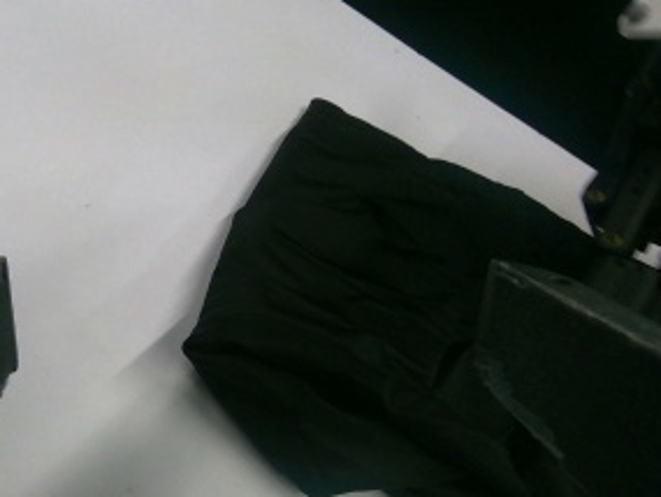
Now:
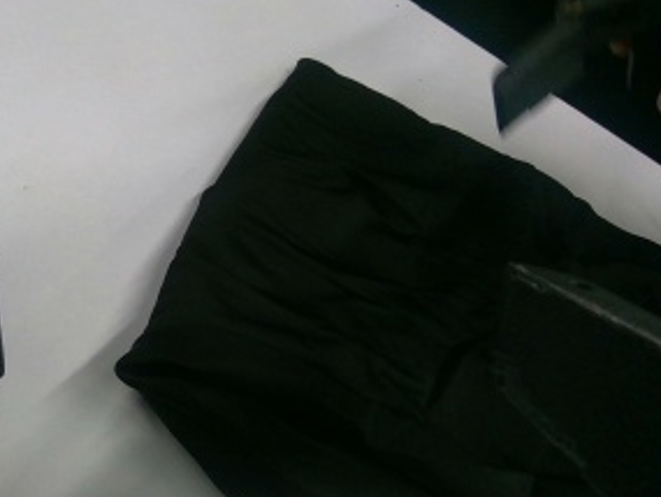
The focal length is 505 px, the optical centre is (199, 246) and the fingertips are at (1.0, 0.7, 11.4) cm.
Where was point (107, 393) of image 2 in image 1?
[174, 368]
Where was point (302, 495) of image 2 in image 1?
[330, 457]
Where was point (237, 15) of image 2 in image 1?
[257, 59]
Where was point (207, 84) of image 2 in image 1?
[233, 120]
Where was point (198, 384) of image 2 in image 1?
[246, 363]
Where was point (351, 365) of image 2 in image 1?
[367, 353]
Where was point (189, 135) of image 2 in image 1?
[219, 165]
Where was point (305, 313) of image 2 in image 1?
[328, 311]
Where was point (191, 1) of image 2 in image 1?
[215, 47]
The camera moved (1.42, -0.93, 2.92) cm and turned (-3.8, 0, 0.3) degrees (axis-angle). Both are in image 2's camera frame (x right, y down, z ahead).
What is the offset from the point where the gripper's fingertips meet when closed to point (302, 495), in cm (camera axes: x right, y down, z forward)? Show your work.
Match in image 1: (330, 457)
Lens distortion: small
Without the rotation = (330, 457) rotated by (3.8, 0, -0.3) degrees = (328, 418)
Parallax in y = 418 − 495 = -77 px
Pixels from centre = 418 − 246 = 172 px
Depth = (focal length × move down − pixels from centre × move ahead) / parallax = (505 × (-0.93) − 172 × 2.92) / (-77) = (-469.65 − 502.24) / (-77) = -971.89 / (-77) = 12.6 cm
Right of the camera = (x − centre x) × depth / focal length = (302 − 199) × 12.6 / 505 = 2.6 cm
Down from the camera = (y − centre y) × depth / focal length = (495 − 246) × 12.6 / 505 = 6.2 cm
Offset = (right, down, depth) − fingertips = (2.6, 6.2, 12.6) − (1.0, 0.7, 11.4) = (1.6, 5.5, 1.2) cm
Would the fingertips close on that exact spot? no
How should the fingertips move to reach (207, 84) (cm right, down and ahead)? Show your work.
Match in image 1: (233, 120)
Lens distortion: small
Without the rotation = (233, 120) rotated by (3.8, 0, -0.3) degrees = (233, 84)
Parallax in x = 233 − 207 = 26 px
Pixels from centre = 233 − 199 = 34 px
Depth = (focal length × move right − pixels from centre × move ahead) / parallax = (505 × 1.42 − 34 × 2.92) / 26 = (717.1 − 99.28) / 26 = 617.82 / 26 = 23.8 cm
Right of the camera = (x − centre x) × depth / focal length = (207 − 199) × 23.8 / 505 = 0.4 cm
Down from the camera = (y − centre y) × depth / focal length = (84 − 246) × 23.8 / 505 = -7.6 cm
Offset = (right, down, depth) − fingertips = (0.4, -7.6, 23.8) − (1.0, 0.7, 11.4) = (-0.6, -8.3, 12.4) cm
Would the fingertips close on that exact spot? no
